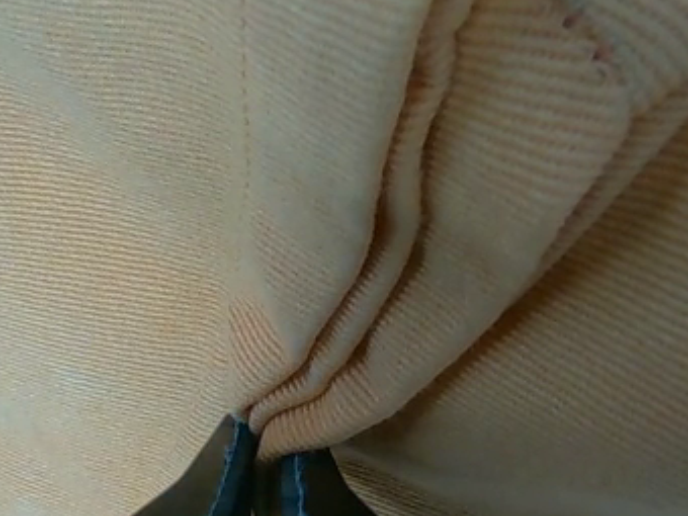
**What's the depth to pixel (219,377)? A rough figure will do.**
14 centimeters

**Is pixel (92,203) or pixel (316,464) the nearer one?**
Pixel (316,464)

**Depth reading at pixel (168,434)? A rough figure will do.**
16 centimeters

